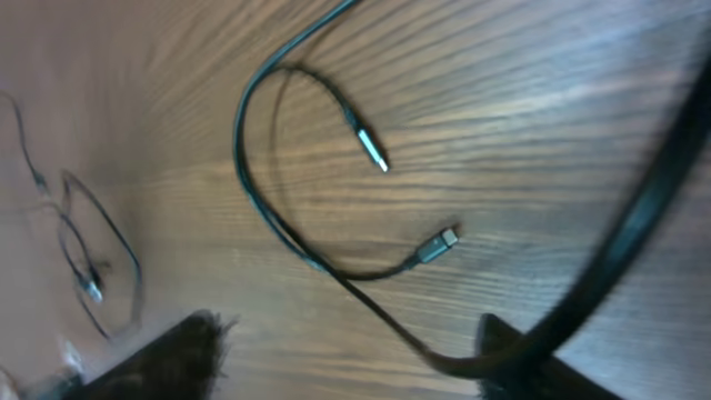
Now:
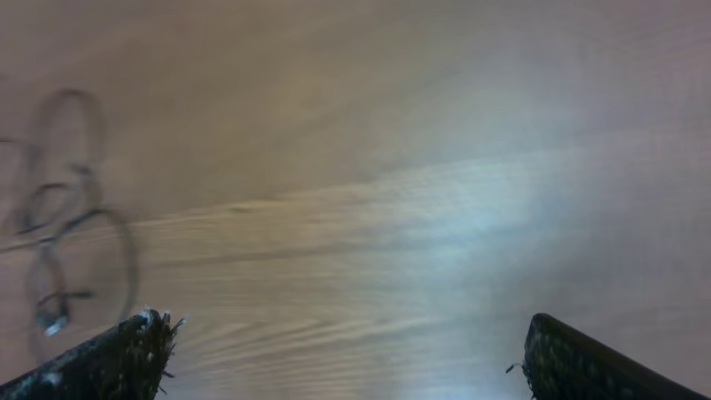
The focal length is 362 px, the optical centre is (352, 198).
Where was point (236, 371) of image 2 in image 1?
[254, 380]
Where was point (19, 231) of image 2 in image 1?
[37, 191]
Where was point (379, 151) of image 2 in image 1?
[413, 56]
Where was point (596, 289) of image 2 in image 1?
out of view
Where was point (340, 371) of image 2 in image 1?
out of view
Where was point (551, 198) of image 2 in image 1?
out of view
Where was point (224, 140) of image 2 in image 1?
[169, 62]
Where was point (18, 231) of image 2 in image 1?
[37, 191]
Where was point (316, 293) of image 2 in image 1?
[331, 310]
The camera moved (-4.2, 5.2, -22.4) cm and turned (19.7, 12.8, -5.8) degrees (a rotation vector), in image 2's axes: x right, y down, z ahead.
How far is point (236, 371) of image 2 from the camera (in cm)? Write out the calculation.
In image 1: (254, 380)
Lens distortion: small
Without the rotation = (254, 380) rotated by (-19.7, -12.8, 5.8) degrees = (75, 595)
Shift in y = 595 − 371 = 224 px
Pixels from centre = 595 − 198 = 397 px
Depth = (focal length × move down − pixels from centre × move ahead) / shift = (362 × 5.2 − 397 × (-22.4)) / 224 = (1882.4 − (-8892.8)) / 224 = 10775.2 / 224 = 48.1 cm
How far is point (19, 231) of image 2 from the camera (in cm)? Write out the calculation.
In image 1: (37, 191)
Lens distortion: small
Without the rotation = (37, 191) rotated by (-19.7, -12.8, 5.8) degrees = (-168, 288)
Shift in x = -168 − 19 = -187 px
Pixels from centre = -168 − 352 = -520 px
Depth = (focal length × move right − pixels from centre × move ahead) / shift = (362 × (-4.2) − (-520) × (-22.4)) / (-187) = (-1520.4 − 11648) / (-187) = -13168.4 / (-187) = 70.4 cm
